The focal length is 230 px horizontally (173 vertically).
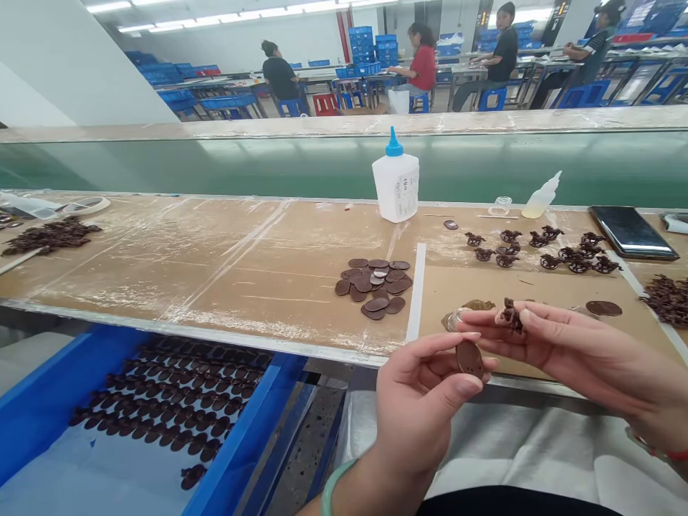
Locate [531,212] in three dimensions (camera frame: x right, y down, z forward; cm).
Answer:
(36.6, -11.9, 38.1)

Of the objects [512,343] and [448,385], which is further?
[512,343]

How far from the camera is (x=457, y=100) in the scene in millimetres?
2943

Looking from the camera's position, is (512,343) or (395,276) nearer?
(512,343)

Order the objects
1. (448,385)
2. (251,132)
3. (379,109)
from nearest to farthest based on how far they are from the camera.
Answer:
(448,385), (251,132), (379,109)

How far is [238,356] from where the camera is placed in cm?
55.3

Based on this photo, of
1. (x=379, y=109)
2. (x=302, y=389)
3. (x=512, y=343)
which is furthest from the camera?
(x=379, y=109)

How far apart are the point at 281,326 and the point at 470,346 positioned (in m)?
0.257

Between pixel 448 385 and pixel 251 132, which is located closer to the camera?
pixel 448 385

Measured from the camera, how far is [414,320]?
29.4cm

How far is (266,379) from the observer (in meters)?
0.392

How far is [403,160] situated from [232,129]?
1327mm

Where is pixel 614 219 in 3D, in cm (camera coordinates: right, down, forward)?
(49.6, -9.5, 32.9)

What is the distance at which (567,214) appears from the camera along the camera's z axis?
371 millimetres

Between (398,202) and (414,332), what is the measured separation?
0.943ft

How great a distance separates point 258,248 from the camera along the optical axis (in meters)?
0.484

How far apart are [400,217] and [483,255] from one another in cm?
18.3

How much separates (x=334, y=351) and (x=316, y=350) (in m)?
0.025

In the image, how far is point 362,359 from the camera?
278 mm

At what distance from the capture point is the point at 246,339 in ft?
1.120

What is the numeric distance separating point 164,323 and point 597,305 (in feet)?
1.919

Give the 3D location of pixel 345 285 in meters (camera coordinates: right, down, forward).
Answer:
(0.006, 0.056, 0.361)

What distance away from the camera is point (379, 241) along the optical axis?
0.428 metres
